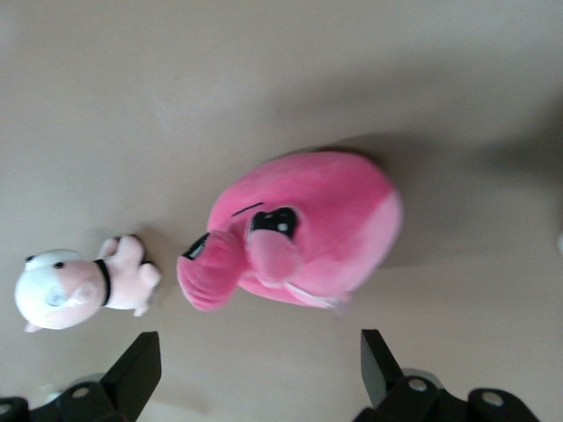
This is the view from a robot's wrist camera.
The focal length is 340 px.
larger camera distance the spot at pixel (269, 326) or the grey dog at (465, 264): no grey dog in this image
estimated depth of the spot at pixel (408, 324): 41.6 cm
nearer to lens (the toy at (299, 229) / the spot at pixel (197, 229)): the toy at (299, 229)
